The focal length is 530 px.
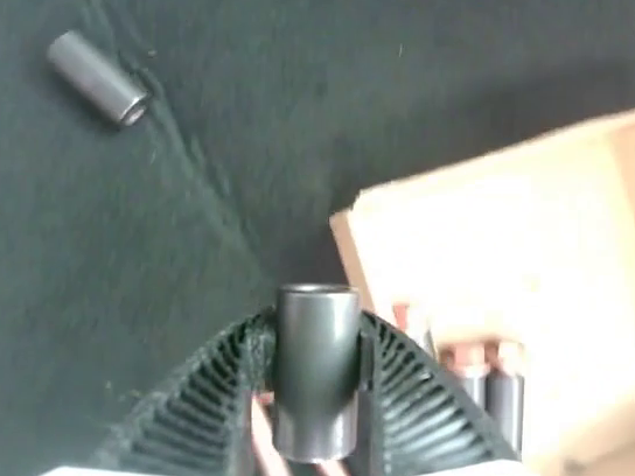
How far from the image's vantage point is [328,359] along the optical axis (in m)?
0.119

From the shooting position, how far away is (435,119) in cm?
27.0

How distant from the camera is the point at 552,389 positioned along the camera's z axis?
0.267 meters

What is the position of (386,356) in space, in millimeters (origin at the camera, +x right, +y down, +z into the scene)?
(15, 26, 114)

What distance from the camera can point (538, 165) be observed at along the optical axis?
0.897 ft

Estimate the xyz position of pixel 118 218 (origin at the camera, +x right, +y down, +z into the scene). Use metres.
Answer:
(-0.086, -0.008, 0.233)

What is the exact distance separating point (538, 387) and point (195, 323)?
0.172 m

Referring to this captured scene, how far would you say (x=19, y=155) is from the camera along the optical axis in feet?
0.746

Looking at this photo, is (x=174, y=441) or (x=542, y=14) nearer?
(x=174, y=441)

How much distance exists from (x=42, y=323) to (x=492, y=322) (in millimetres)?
205

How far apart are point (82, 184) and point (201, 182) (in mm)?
50

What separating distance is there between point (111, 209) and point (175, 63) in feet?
0.238

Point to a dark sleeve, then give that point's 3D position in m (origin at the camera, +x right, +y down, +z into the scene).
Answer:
(315, 372), at (0.000, 0.030, 0.119)

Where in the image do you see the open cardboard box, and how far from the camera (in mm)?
[567,238], 275 mm

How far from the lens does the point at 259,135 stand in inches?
9.82

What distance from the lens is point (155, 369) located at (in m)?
0.230

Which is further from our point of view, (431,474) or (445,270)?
(445,270)

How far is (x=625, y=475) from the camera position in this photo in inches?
10.31

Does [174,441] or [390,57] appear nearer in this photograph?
[174,441]
